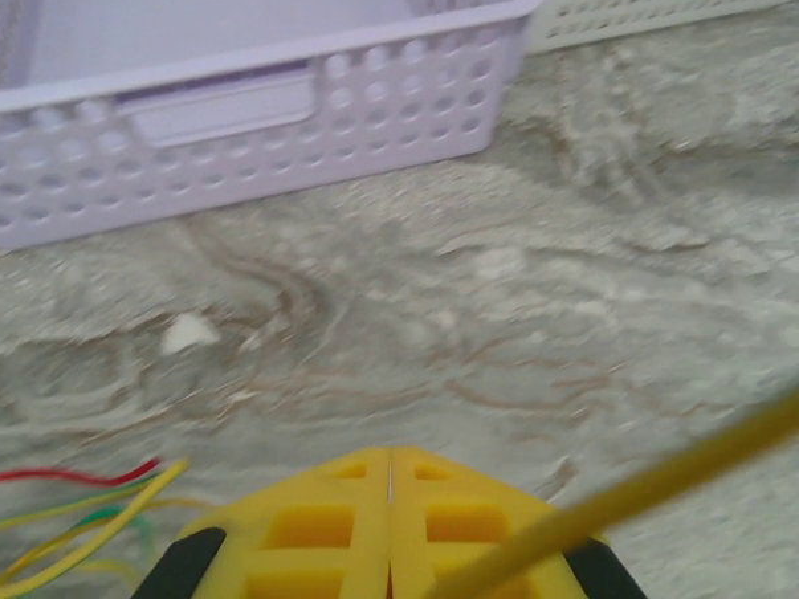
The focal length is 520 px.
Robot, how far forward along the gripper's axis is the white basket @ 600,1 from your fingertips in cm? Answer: Roughly 24 cm ahead of the tips.
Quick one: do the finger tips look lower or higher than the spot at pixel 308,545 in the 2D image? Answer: In the 2D image, the finger tips appear higher than the spot at pixel 308,545.
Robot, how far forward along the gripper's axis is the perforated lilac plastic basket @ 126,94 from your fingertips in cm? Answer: Roughly 11 cm ahead of the tips.
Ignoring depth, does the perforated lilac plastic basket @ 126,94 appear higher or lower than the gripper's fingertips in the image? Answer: In the image, the perforated lilac plastic basket @ 126,94 appears higher than the gripper's fingertips.
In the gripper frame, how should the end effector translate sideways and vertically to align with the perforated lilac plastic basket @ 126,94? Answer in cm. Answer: It's 9 cm to the left and 5 cm up.
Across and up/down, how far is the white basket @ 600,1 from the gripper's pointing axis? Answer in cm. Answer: In gripper coordinates, pointing the fingers straight at the white basket @ 600,1 calls for a shift of 11 cm to the right and 9 cm up.
